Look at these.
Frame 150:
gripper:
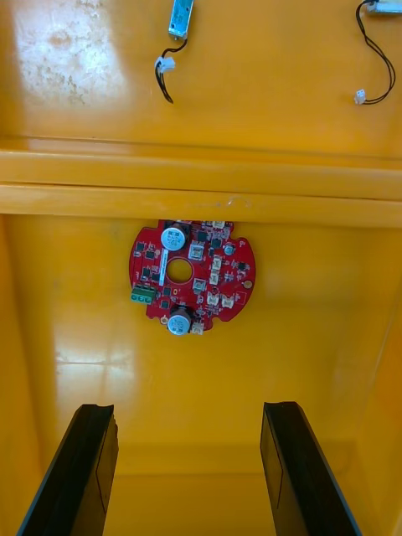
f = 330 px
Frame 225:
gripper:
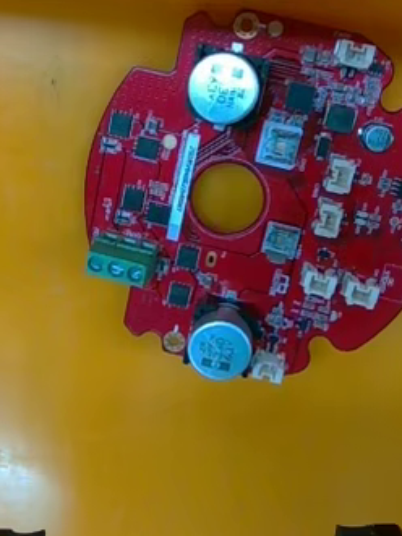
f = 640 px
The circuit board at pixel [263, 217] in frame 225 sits 6.4 in from the camera.
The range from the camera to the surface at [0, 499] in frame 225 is 7.8 in.
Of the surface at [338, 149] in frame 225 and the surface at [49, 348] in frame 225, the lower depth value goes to the surface at [338, 149] in frame 225.
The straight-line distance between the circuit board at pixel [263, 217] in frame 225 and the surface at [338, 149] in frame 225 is 1.0 in.
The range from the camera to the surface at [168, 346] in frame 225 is 6.9 in.
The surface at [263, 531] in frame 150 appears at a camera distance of 11.5 in.
